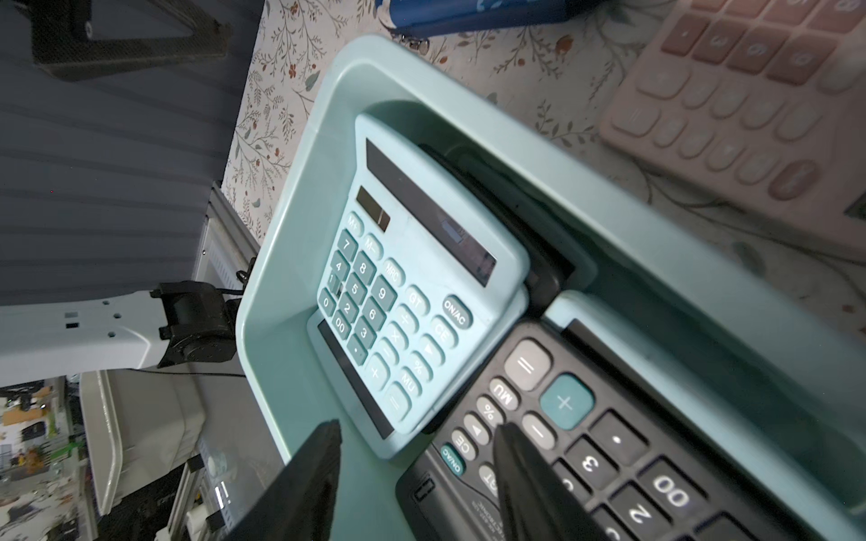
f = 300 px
Rejecting the object shown lower in the frame, which of the pale pink plastic calculator located at (738,106) or the black calculator located at (656,487) would be chosen?
Answer:
the pale pink plastic calculator
Dragging the pale pink plastic calculator located at (738,106) to the right in the image: away from the centre or toward the centre?
Answer:
away from the centre
